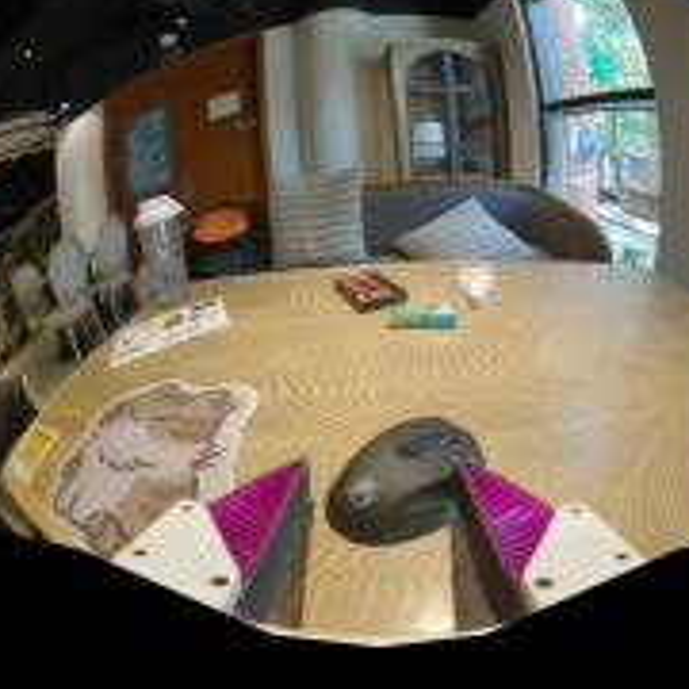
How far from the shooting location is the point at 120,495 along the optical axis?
8.82 inches

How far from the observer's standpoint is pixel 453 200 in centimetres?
138.5

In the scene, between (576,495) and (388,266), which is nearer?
(576,495)

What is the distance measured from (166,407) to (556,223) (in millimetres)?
1496

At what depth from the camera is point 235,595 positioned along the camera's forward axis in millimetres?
64

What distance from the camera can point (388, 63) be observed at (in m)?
1.835

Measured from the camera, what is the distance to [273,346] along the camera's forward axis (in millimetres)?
427

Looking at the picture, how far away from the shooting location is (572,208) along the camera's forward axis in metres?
1.086

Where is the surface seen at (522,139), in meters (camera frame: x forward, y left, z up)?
(1.783, -1.212, 1.461)

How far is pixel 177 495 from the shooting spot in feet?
0.754

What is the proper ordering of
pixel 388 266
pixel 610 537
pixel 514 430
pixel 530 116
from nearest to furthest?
pixel 610 537
pixel 514 430
pixel 388 266
pixel 530 116

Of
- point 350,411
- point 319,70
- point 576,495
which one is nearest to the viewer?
point 576,495

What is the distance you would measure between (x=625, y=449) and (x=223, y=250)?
1412 mm

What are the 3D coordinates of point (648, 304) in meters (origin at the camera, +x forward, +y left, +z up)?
(0.407, -0.539, 0.073)

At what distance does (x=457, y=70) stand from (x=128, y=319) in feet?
12.047

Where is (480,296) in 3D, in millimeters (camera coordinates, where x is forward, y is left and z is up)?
(464, -199, 71)

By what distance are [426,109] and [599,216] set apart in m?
1.430

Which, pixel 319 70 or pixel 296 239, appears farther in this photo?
pixel 319 70

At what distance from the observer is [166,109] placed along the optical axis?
2.213m

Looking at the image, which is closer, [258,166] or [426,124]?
[426,124]

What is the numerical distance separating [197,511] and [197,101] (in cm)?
341.0

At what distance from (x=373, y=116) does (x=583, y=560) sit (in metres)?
2.932

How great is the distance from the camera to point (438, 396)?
306mm
